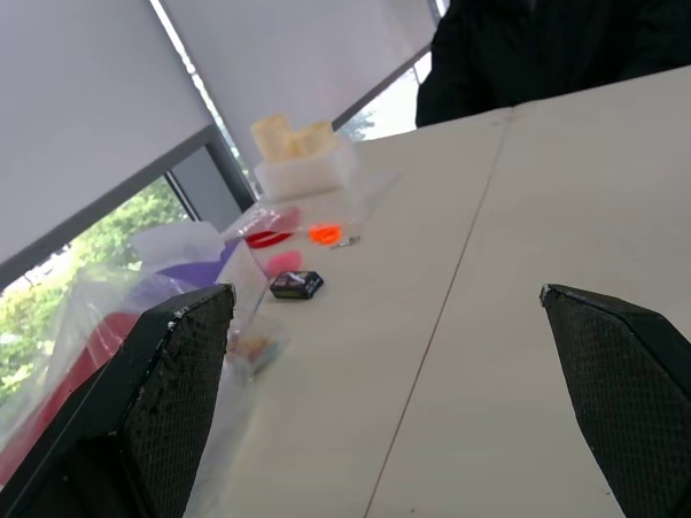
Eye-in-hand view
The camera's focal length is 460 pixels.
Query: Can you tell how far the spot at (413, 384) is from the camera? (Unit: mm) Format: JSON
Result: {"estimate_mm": 301}
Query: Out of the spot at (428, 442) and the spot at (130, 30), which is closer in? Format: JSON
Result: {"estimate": "spot at (428, 442)"}
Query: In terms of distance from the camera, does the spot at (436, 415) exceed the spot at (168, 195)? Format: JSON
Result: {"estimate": false}
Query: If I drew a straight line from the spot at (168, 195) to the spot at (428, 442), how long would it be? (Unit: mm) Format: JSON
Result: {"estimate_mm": 823}
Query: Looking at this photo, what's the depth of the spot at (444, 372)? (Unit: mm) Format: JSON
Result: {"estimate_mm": 298}
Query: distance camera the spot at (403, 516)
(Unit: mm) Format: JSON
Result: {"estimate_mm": 228}
